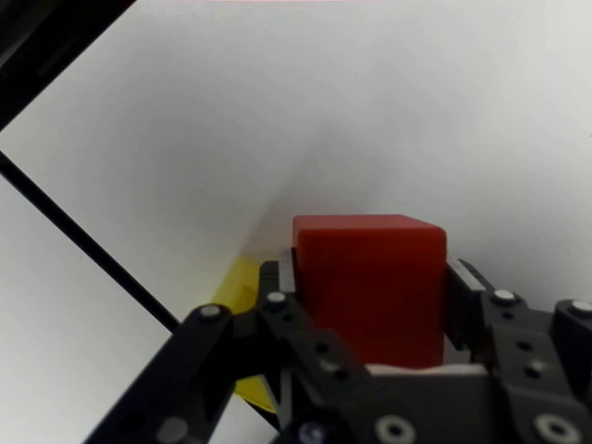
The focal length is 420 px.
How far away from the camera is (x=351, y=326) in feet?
0.493

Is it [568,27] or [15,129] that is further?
[568,27]

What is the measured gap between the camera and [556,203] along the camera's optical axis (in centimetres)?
25.7

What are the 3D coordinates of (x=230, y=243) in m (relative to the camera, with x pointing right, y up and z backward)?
(-0.037, -0.012, -0.237)

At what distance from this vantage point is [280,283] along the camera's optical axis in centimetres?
13.9

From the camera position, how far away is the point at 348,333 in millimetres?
150

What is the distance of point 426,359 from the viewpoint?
0.153m

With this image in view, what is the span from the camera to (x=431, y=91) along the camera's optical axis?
0.235 metres

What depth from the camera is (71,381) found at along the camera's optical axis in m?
0.242

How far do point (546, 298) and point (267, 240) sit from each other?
0.178 m

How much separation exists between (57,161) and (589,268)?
31.6 centimetres

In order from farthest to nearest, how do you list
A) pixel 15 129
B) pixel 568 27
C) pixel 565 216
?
pixel 565 216, pixel 568 27, pixel 15 129

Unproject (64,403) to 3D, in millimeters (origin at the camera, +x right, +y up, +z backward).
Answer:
(-137, -107, -244)

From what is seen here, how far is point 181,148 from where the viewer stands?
223 mm

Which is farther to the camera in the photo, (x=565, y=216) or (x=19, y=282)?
(x=565, y=216)

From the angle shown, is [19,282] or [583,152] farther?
[583,152]

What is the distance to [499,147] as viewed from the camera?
246mm

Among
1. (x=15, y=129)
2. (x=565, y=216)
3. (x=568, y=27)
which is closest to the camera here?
(x=15, y=129)

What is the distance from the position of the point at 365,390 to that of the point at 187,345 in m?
0.046

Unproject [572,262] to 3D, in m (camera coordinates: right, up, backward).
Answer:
(0.169, -0.025, -0.267)

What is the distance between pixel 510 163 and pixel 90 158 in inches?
9.20

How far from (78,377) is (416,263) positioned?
0.680 feet

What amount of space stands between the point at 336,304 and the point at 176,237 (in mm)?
117
